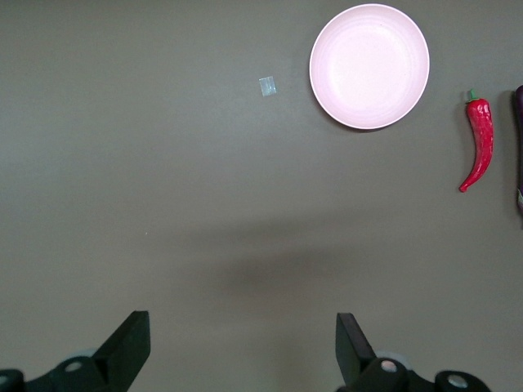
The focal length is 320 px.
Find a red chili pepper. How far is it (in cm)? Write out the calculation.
Position in the image: (478, 109)
Edges: (475, 182), (482, 98)
Size in the image = √((482 - 475)² + (182 - 98)²) = 84 px
Real size ≈ 14.3 cm
Depth = focal length · real size / size in the image = 320 · 14.3 / 84 = 54.5 cm
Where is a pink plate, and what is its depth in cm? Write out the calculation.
Position in the image: (369, 56)
Edges: (310, 66), (429, 66)
Size in the image = 429 - 310 = 119 px
Real size ≈ 19.6 cm
Depth = focal length · real size / size in the image = 320 · 19.6 / 119 = 52.7 cm
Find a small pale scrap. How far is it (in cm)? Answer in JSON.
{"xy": [267, 85], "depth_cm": 54.6}
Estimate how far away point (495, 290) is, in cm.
59.3
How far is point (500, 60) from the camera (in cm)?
53.4
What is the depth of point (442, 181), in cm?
56.6
